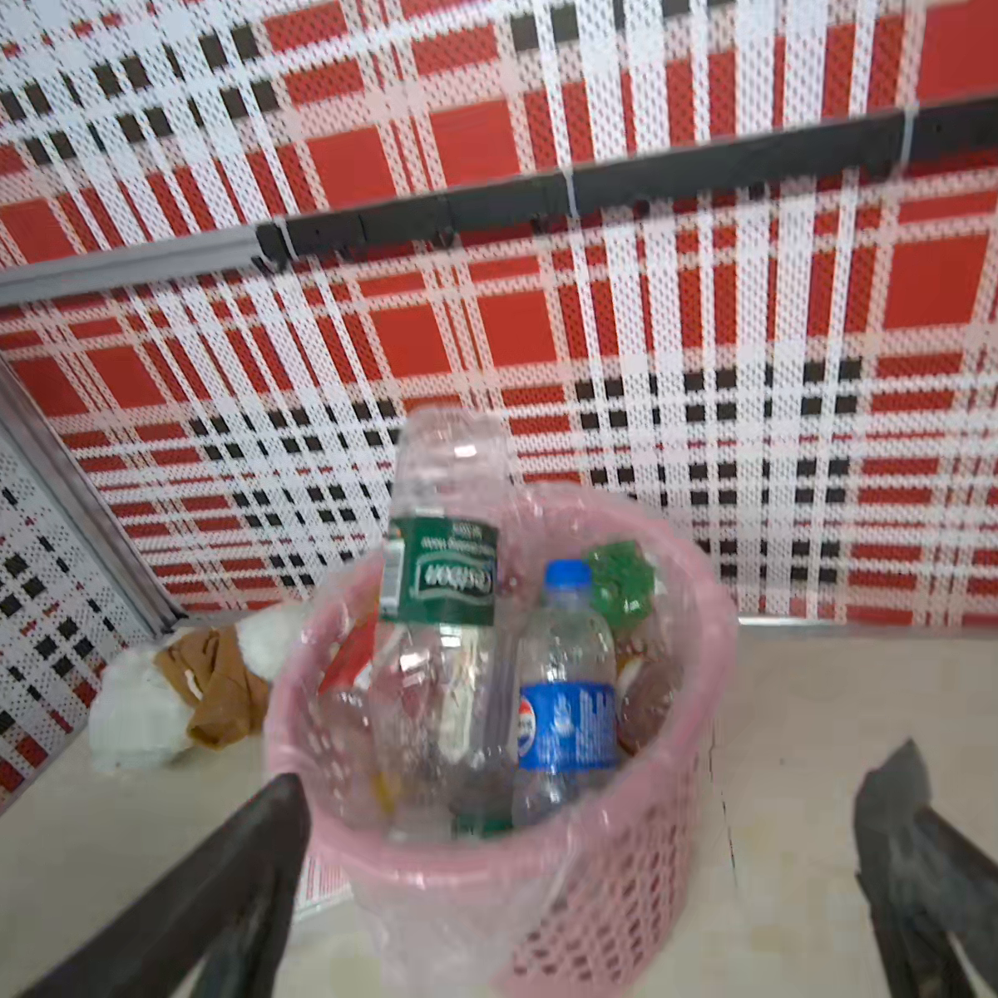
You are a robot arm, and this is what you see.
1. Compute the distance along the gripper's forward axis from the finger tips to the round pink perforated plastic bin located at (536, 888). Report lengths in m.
About 0.071 m, forward only.
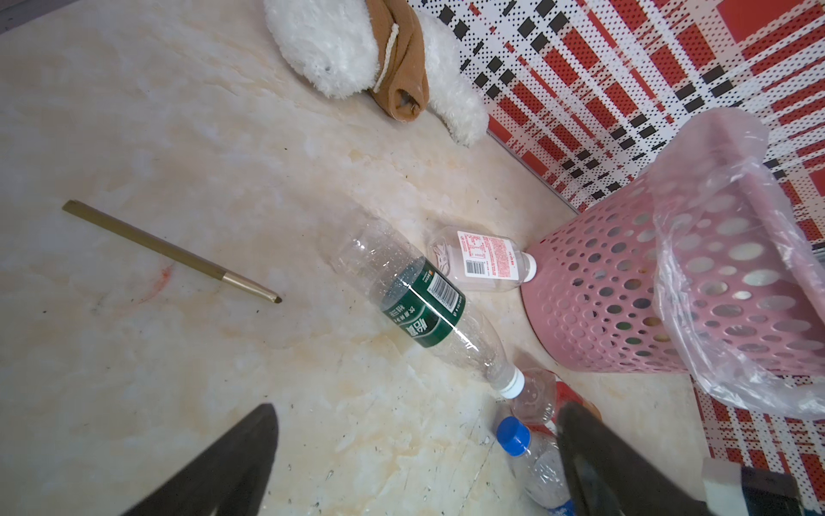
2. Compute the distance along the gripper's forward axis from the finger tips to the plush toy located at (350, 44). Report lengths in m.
About 0.280 m, forward only.
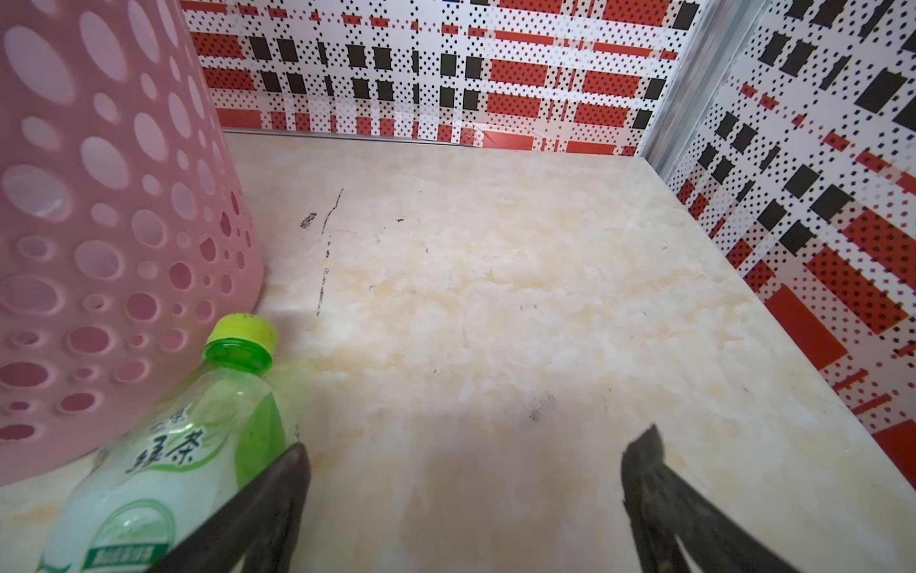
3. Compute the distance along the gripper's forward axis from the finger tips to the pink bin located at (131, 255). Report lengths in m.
About 0.051 m, forward only.
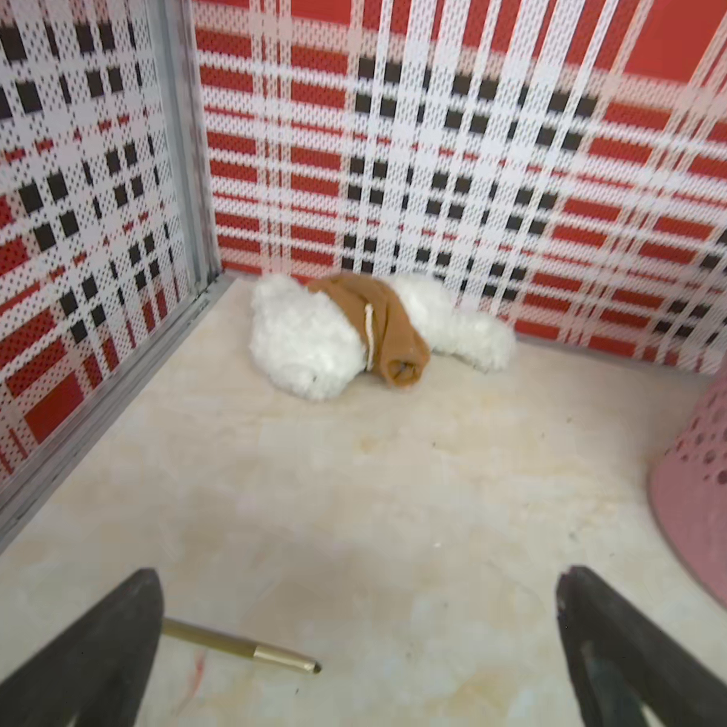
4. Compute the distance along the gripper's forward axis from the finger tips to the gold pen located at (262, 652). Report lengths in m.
About 0.097 m, forward only.
